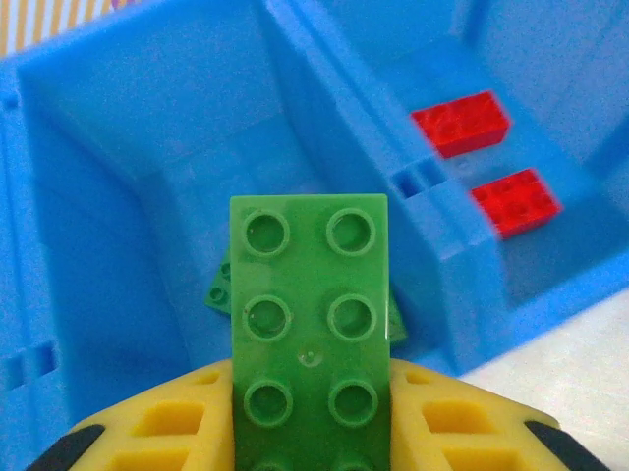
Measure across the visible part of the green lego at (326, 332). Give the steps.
Physical span ≈ 3.0 cm
Endpoints: (232, 334), (385, 332)
Apparent span = sqrt((385 - 232)^2 + (334 - 332)^2) = 153 px
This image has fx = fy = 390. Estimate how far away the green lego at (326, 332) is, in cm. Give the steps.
Depth = focal length * physical span / apparent span = 390 * 3.0 / 153 = 7.6 cm
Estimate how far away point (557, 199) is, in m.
0.245
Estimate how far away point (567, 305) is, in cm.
17.0
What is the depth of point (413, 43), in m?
0.300
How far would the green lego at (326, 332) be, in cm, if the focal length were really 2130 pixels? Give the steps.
Depth = focal length * physical span / apparent span = 2130 * 3.0 / 153 = 41.8 cm
